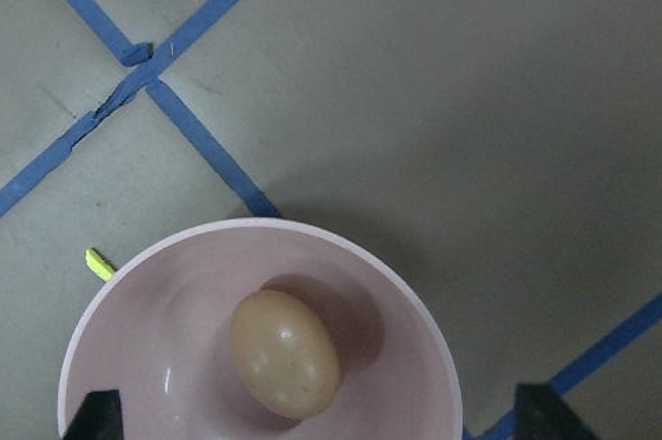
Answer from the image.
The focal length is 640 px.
In the camera view, which horizontal direction from the tiny yellow scrap is the gripper in?
Right
Moving the tiny yellow scrap horizontally to reach the egg: right or left?
Right
With respect to the picture, does the egg head down or up to reach the tiny yellow scrap?
Up
